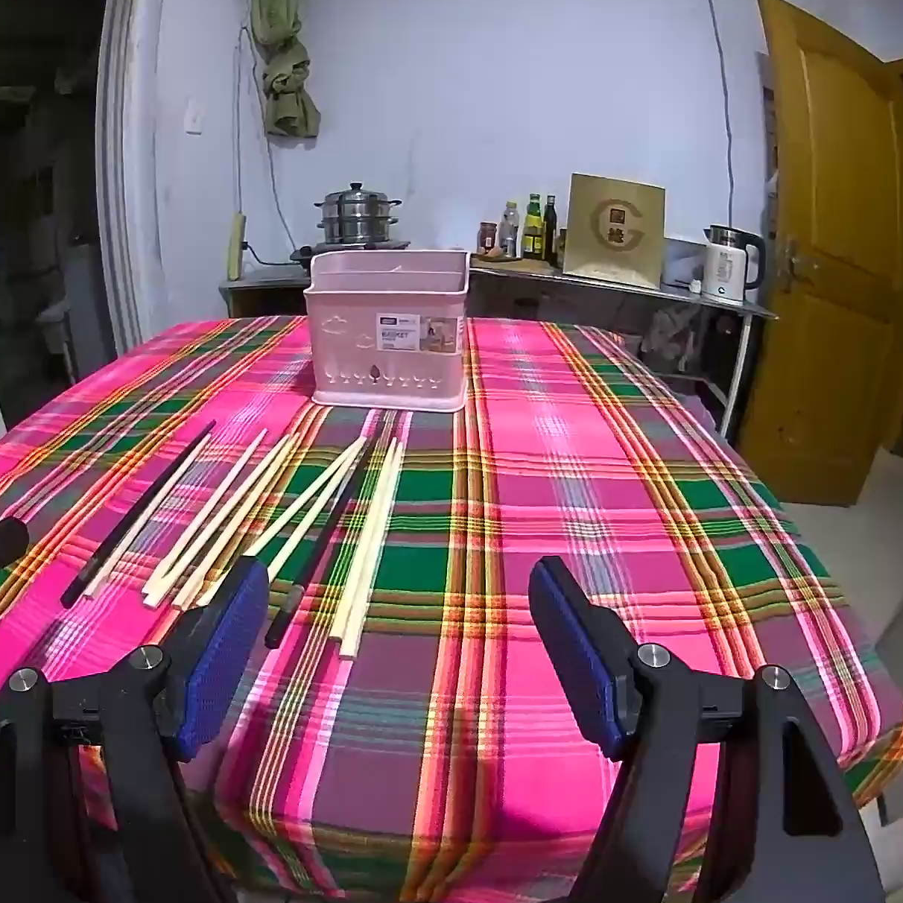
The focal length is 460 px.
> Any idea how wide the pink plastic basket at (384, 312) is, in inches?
around 6 inches
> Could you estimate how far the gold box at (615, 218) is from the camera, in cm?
around 107 centimetres
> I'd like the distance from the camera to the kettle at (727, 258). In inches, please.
around 39 inches
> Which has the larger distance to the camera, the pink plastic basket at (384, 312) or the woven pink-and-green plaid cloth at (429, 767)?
the pink plastic basket
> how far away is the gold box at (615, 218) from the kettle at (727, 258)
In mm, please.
around 371 millimetres
